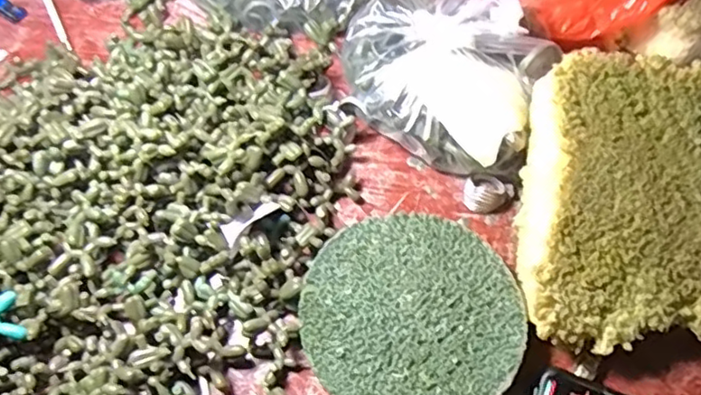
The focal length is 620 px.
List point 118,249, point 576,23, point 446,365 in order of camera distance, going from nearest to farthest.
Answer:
point 446,365
point 118,249
point 576,23

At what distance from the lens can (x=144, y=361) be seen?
0.958 ft

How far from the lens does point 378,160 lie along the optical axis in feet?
1.227

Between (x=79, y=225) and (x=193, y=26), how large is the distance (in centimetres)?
14.4

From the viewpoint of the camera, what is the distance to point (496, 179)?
0.358 m

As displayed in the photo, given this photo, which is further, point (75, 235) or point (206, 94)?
point (206, 94)

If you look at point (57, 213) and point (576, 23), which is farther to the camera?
point (576, 23)

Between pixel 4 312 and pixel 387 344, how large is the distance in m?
0.192

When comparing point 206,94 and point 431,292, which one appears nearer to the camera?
point 431,292

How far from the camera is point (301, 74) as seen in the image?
36.7cm

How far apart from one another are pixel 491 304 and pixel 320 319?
0.283ft

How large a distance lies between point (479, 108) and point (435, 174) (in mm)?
49

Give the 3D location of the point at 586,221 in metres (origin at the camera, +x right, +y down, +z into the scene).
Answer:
(0.109, 0.011, 0.298)

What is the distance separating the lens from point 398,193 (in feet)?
1.196

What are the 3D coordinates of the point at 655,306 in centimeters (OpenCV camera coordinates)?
(14.3, 5.2, 30.3)

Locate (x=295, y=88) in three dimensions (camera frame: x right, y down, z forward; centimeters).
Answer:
(-3.3, -6.4, 36.2)

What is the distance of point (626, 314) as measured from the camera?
30.2 centimetres

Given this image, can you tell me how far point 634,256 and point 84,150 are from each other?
0.944 ft

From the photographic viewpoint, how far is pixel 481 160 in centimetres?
34.5

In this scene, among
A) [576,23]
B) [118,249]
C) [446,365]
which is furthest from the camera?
[576,23]

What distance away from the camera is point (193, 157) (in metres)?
0.337

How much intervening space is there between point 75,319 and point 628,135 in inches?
11.29

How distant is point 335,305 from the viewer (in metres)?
0.310
